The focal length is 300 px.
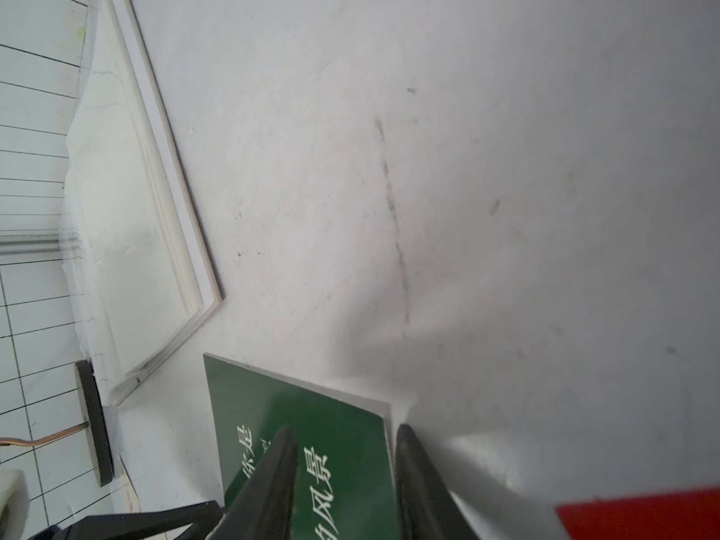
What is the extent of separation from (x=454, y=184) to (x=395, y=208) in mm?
18

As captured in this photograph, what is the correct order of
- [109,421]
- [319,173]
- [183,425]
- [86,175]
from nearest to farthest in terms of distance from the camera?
[319,173]
[183,425]
[86,175]
[109,421]

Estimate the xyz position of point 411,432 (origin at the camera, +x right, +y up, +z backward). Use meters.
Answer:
(0.015, -0.044, -0.089)

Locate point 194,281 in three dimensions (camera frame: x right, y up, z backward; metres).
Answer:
(-0.101, -0.006, -0.178)

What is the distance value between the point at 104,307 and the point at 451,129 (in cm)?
34.1

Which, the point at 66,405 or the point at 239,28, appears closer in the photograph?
the point at 239,28

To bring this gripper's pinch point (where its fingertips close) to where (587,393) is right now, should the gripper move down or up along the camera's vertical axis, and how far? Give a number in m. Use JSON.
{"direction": "up", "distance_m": 0.026}

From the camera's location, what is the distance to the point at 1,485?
0.408ft

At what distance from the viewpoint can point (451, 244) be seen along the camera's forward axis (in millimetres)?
80

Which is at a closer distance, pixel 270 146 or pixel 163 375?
pixel 270 146

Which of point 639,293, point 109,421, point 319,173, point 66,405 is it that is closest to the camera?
point 639,293

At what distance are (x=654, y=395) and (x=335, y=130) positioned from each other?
0.099 metres

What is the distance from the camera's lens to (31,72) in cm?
31.5

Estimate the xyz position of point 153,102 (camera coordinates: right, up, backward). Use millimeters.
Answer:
(-135, 102, -191)

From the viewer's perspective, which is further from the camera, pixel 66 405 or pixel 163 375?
pixel 66 405

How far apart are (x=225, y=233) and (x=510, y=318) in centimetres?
13.6

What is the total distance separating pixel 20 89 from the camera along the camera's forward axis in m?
0.329

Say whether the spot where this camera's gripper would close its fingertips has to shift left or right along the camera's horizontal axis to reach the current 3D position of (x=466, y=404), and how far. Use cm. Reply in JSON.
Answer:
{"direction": "right", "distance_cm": 3.3}

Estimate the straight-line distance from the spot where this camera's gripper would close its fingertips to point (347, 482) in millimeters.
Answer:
32

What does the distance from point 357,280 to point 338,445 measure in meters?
0.062

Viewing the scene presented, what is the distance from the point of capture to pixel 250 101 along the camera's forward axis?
0.127 meters

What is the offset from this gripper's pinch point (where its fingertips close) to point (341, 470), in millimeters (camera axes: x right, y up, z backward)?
(-3, -22, -22)

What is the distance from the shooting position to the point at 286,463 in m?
0.079

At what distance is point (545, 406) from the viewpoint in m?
0.071

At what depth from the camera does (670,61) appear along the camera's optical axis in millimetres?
53

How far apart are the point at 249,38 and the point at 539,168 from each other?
123 mm

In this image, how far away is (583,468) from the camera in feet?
0.224
